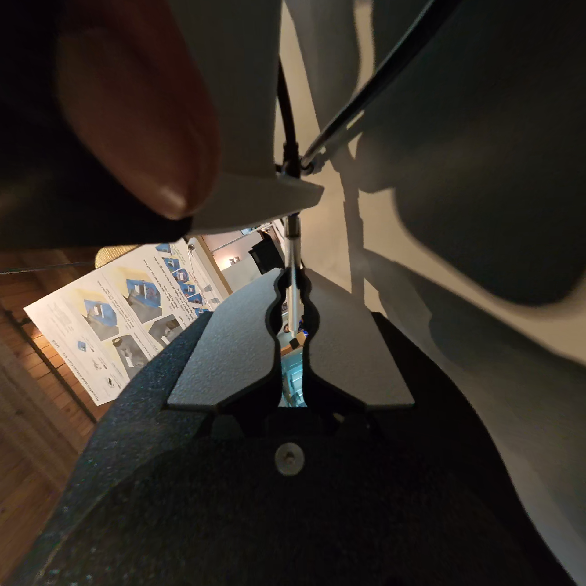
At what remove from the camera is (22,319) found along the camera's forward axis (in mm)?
2601

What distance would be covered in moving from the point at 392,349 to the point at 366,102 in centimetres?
7.1

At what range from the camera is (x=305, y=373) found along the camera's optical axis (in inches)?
2.83

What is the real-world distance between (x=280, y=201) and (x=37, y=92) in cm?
4.8

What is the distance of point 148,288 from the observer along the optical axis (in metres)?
0.501

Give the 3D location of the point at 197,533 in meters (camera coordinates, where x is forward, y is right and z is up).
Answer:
(0.040, -0.016, -0.039)

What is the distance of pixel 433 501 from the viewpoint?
1.70 inches

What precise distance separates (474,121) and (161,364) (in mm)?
92

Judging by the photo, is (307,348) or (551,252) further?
(307,348)

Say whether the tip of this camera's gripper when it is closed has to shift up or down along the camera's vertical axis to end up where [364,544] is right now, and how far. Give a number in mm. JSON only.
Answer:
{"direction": "down", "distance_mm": 51}

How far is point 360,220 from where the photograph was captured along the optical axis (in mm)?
106

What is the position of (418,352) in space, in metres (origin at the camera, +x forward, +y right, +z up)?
(0.077, 0.039, -0.019)

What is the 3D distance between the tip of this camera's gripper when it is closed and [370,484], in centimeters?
10.9

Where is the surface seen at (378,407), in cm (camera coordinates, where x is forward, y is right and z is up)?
(6.2, 2.2, -2.9)

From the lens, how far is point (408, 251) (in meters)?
0.081

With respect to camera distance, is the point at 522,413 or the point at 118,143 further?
the point at 522,413

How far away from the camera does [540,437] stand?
0.064 metres

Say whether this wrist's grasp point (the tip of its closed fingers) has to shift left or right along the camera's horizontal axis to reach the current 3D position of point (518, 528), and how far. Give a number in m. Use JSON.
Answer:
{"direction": "right", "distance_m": 0.041}

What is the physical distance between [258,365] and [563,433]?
0.245 feet

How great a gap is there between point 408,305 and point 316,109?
86 mm

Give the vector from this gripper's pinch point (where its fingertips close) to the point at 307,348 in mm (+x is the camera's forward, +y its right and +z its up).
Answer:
(-65, 5, -29)

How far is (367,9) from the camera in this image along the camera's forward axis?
0.172 feet

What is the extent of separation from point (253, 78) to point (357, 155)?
1.83 inches

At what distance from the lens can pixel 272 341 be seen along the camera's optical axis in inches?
3.20
